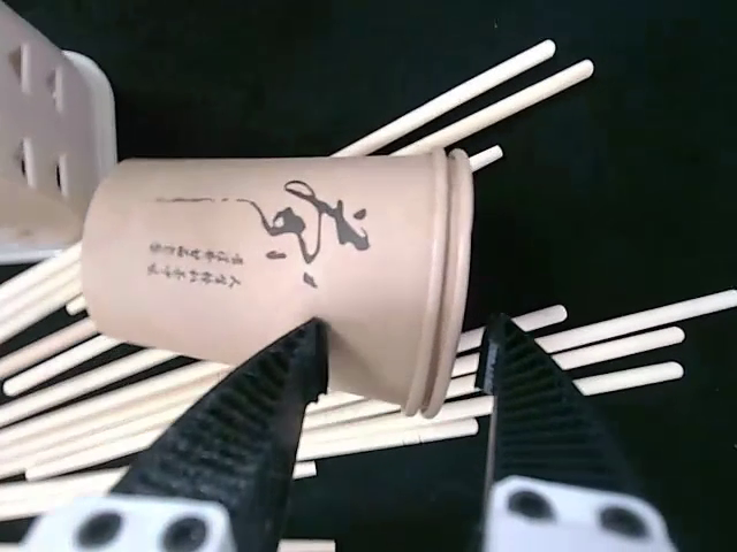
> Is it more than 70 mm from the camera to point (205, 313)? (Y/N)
Y
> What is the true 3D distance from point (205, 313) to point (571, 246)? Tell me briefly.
The distance separating point (205, 313) and point (571, 246) is roughly 120 mm.
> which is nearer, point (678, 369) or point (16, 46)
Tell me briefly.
Comparing point (678, 369) and point (16, 46), the smaller distance from the camera belongs to point (16, 46).
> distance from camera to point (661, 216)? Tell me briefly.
From the viewpoint of this photo, point (661, 216) is 176 mm away.
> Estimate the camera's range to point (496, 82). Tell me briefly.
The camera sees point (496, 82) at a depth of 179 mm.
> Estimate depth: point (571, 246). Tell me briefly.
Looking through the camera, point (571, 246) is about 177 mm away.
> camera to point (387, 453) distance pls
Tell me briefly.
From the lens, point (387, 453) is about 181 mm away.
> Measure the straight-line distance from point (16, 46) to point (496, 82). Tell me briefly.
The distance of point (16, 46) from point (496, 82) is about 146 mm.
